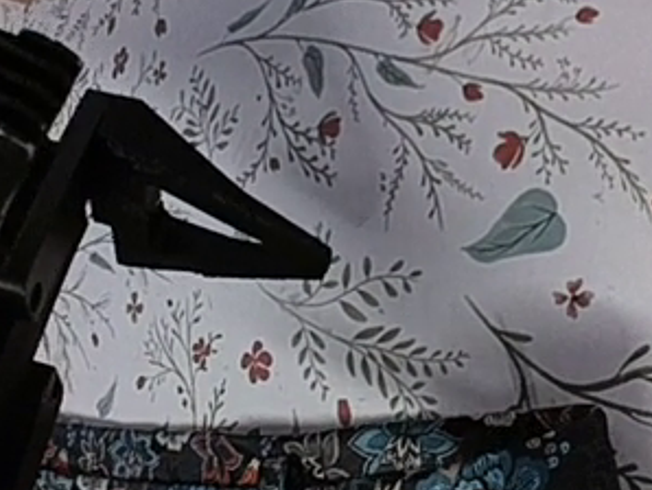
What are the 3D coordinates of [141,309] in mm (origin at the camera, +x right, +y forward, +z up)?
(-88, 347, -31)

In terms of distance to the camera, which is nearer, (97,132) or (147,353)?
(97,132)

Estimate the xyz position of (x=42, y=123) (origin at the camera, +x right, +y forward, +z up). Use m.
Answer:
(-0.047, 0.116, 0.019)

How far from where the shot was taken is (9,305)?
17.9 cm

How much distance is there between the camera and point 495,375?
0.214m

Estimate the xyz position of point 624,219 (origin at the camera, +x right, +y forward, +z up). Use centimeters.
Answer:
(8.1, 19.1, 0.6)

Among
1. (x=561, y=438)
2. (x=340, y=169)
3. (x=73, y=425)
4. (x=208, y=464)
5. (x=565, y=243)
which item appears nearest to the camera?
(x=561, y=438)

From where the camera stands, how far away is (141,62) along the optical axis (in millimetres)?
375

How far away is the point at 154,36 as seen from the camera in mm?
370

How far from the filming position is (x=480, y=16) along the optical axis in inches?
9.09

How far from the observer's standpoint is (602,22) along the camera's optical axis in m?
0.200

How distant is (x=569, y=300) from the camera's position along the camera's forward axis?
0.656ft

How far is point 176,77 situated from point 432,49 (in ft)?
0.500

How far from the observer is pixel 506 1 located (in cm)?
22.4

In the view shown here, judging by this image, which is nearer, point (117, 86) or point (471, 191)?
point (471, 191)

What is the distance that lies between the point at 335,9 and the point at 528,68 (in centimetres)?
9.2

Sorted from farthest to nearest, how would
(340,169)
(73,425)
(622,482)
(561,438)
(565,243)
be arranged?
(73,425), (340,169), (565,243), (622,482), (561,438)

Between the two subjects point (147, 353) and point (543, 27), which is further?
point (147, 353)

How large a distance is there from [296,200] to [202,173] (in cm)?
7.1

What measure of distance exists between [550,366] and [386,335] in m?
0.060

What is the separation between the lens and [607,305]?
0.192 m

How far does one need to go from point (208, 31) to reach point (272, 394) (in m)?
0.168

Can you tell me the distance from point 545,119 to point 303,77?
0.358 ft
